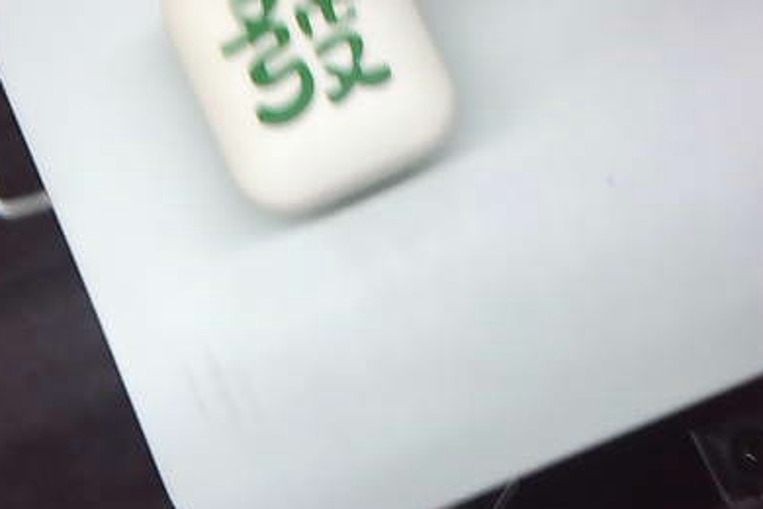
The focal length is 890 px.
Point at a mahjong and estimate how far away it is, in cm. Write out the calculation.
Position in the image: (310, 51)
Opposite edges: (204, 113), (418, 12)
Size in the image = sqrt((418 - 204)^2 + (113 - 12)^2) = 237 px
True size: about 8.3 cm
Depth = focal length * true size / size in the image = 890 * 8.3 / 237 = 31.2 cm
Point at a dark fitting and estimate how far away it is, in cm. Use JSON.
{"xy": [750, 457], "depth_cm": 81.7}
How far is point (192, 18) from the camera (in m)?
0.311
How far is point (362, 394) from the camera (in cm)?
34.9
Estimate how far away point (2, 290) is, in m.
1.046
